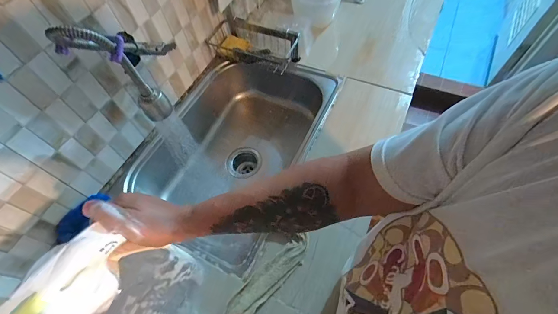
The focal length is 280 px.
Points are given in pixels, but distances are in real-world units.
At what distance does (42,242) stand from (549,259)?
0.76 metres

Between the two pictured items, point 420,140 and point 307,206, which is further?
point 307,206

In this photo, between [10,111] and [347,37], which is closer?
[10,111]

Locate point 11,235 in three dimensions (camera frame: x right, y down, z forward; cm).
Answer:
(-48.4, 14.2, 51.4)

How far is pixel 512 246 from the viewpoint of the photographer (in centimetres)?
19.9

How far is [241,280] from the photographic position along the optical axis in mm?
552

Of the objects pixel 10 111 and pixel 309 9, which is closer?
pixel 10 111

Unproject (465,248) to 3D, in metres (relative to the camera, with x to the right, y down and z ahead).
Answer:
(0.152, 0.075, 0.230)

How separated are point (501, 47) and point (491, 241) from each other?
184.6 centimetres

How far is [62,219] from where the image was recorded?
0.59 meters

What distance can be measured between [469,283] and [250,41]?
2.805 feet

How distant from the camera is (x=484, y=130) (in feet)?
0.81

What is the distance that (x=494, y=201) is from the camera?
0.22m

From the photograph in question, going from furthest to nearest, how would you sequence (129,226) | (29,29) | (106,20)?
(106,20)
(29,29)
(129,226)

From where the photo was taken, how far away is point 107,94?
0.59 m

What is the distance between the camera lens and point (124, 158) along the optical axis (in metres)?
0.68

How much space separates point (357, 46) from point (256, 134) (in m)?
0.50

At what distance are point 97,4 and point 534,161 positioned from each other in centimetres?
66.2

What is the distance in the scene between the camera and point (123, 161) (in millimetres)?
681

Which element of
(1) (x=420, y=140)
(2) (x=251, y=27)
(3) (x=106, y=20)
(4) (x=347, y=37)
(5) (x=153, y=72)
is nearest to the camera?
(1) (x=420, y=140)

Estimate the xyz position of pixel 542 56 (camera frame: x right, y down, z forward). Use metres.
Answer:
(1.042, -0.399, 1.121)

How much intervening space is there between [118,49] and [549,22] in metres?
1.43

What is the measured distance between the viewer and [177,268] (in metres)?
0.44
